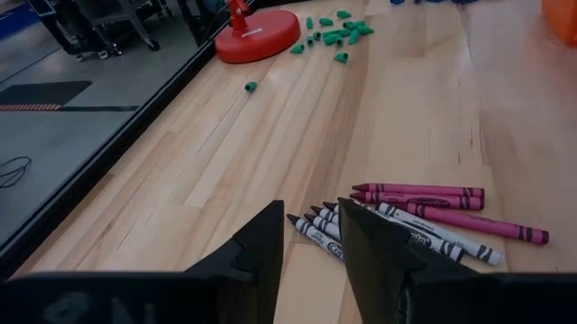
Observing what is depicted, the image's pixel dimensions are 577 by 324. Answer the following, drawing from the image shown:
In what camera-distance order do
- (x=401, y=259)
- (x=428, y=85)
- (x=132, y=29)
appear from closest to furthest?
1. (x=401, y=259)
2. (x=428, y=85)
3. (x=132, y=29)

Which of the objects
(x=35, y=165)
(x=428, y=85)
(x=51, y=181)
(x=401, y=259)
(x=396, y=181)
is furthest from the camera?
(x=35, y=165)

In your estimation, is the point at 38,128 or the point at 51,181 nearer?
the point at 51,181

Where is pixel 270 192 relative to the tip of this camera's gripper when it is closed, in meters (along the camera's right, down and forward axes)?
(-0.027, 0.005, 0.149)

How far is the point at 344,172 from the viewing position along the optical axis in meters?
0.254

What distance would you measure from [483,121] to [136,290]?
0.298 meters

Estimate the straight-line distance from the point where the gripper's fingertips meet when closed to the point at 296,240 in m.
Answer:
0.116

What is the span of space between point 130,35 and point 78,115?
146.6cm

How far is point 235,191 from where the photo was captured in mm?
270

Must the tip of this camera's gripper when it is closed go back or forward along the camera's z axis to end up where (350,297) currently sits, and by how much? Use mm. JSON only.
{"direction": "forward", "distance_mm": 73}

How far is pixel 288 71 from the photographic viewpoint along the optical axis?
405 mm

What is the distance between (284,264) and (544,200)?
18.3 cm

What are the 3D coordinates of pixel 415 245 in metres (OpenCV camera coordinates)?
(0.030, 0.020, 0.071)

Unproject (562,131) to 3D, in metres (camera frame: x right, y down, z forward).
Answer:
(0.217, -0.026, 0.231)

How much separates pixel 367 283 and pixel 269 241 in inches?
1.22

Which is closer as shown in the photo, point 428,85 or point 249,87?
point 428,85

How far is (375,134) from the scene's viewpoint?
0.278 metres

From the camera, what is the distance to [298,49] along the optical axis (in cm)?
43.6

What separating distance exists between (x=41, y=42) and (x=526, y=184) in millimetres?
5437

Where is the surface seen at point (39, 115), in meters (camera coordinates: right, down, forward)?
(-2.346, -0.458, 2.696)

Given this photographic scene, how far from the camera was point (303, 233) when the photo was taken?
0.220m

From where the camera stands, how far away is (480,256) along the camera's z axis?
0.590 feet

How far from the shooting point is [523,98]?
26.5 centimetres

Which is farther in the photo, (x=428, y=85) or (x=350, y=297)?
(x=428, y=85)

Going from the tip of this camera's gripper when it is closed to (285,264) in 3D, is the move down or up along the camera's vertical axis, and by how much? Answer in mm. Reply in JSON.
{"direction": "down", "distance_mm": 52}

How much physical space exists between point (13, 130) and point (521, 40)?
354.7 cm

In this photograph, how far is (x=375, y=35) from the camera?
42.1cm
